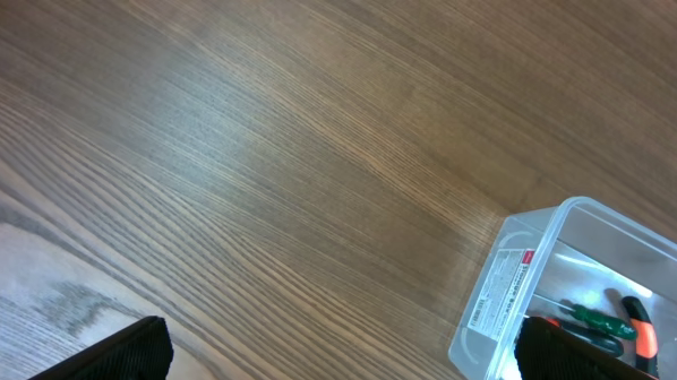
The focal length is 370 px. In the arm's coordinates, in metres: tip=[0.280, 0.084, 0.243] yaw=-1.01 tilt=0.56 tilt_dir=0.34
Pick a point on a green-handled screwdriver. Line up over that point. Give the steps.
Green-handled screwdriver: at (603, 322)
Going straight down, the gripper lands at: (309, 263)
Gap right in the image ≈ 0.300 m
Gap up in the image ≈ -0.061 m
Image right, in the arm's axes = (cos(yaw), sin(yaw)) = (cos(-1.01), sin(-1.01)) = (0.532, -0.847)
Image up, in the arm's axes = (-sin(yaw), cos(yaw)) = (0.847, 0.532)
Move = gap right × image right + gap up × image up = 0.300 × (0.532, -0.847) + (-0.061) × (0.847, 0.532) = (0.108, -0.287) m
Target = tip + move = (0.280, 0.084) + (0.108, -0.287) = (0.388, -0.203) m
Length of the move = √(0.108² + (-0.287)²) = 0.307 m
Lined up already (within 0.02 m)? 0.307 ≥ 0.02, so no
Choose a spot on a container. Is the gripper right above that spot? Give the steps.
Container: at (574, 255)
Going straight down, the gripper lands at: (309, 263)
Gap right in the image ≈ 0.279 m
Gap up in the image ≈ 0.008 m
Image right, in the arm's axes = (cos(yaw), sin(yaw)) = (cos(-1.01), sin(-1.01)) = (0.532, -0.847)
Image up, in the arm's axes = (-sin(yaw), cos(yaw)) = (0.847, 0.532)
Move = gap right × image right + gap up × image up = 0.279 × (0.532, -0.847) + 0.008 × (0.847, 0.532) = (0.155, -0.232) m
Target = tip + move = (0.280, 0.084) + (0.155, -0.232) = (0.435, -0.148) m
Length of the move = √(0.155² + (-0.232)²) = 0.279 m
Lined up (within 0.02 m)? 0.279 ≥ 0.02, so no
